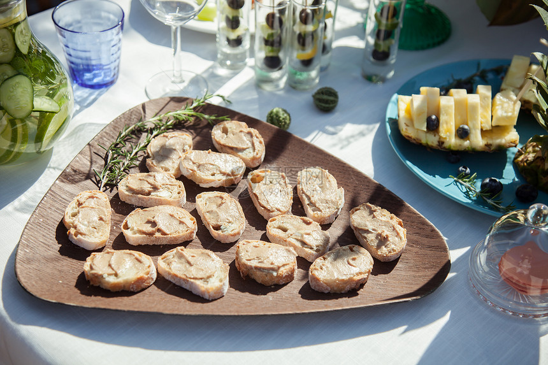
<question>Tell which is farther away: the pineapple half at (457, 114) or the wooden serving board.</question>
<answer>the pineapple half</answer>
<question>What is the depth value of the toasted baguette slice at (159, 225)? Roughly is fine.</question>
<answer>74 centimetres</answer>
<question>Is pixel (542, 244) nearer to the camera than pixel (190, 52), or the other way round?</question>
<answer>pixel (542, 244)</answer>
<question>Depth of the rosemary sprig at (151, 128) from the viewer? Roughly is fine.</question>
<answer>85 centimetres</answer>
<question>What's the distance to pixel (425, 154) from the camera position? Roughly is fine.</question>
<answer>86 centimetres</answer>
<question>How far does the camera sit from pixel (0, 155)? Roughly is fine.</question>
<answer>77 centimetres</answer>
